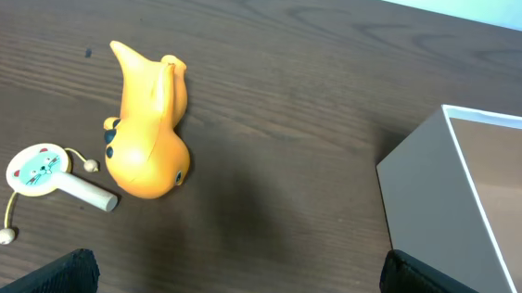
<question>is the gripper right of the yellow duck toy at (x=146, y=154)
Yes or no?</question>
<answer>yes</answer>
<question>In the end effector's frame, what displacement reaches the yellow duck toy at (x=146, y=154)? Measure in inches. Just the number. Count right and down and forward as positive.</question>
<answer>[-2.6, 0.9, 5.2]</answer>
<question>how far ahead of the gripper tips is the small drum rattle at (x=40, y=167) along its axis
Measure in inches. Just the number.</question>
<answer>6.4</answer>
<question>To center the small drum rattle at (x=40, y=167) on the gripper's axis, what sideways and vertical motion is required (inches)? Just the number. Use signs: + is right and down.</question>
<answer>[-6.7, 2.0]</answer>
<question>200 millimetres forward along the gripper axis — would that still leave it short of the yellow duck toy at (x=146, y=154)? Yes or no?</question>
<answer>no</answer>
